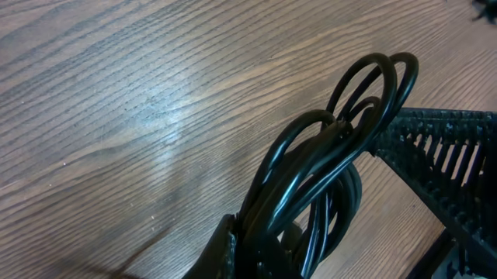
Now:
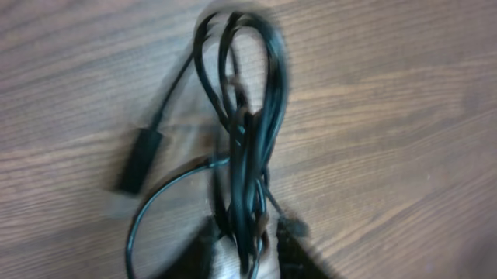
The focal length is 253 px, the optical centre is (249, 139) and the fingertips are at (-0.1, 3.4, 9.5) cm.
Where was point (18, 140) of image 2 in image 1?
out of view
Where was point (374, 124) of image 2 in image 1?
[299, 94]
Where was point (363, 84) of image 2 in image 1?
[277, 60]
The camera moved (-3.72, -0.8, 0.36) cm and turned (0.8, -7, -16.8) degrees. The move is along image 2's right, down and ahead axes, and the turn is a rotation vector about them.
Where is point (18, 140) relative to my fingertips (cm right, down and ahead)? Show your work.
In image 1: out of view, so can't triangulate
Depth by eye ≈ 19.9 cm
Right of the camera ≈ -18.4 cm
Down from the camera ≈ 0.1 cm
Offset = (right, down, depth) − fingertips = (-18.4, 0.1, 19.9) − (-0.1, 3.4, 9.5) = (-18.3, -3.3, 10.4) cm
If I closed now, would that point be between the fingertips? no
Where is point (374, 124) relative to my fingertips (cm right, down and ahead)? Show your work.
In image 1: (299, 94)
Lens distortion: small
Corrected for the turn = (299, 94) rotated by (-0.8, 7, 16.8) degrees = (342, 118)
Disparity in x = 342 − 374 = -32 px
Pixels from centre = 342 − 249 = 93 px
Depth = (focal length × move right − pixels from centre × move ahead) / disparity = (253 × (-3.72) − 93 × 0.36) / (-32) = (-941.16 − 33.48) / (-32) = -974.64 / (-32) = 30.5 cm
Right of the camera = (x − centre x) × depth / focal length = (374 − 249) × 30.5 / 253 = 15.1 cm
Down from the camera = (y − centre y) × depth / focal length = (124 − 139) × 30.5 / 253 = -1.8 cm
Offset = (right, down, depth) − fingertips = (15.1, -1.8, 30.5) − (-0.1, 3.4, 9.5) = (15.2, -5.2, 21.0) cm
If I closed now, would that point be between the fingertips? no
